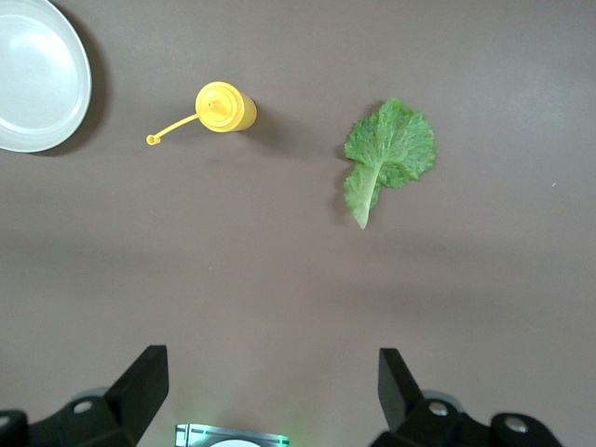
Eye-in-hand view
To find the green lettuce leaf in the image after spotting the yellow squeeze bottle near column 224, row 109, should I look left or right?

right

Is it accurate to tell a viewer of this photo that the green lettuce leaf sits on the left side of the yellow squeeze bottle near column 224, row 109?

no

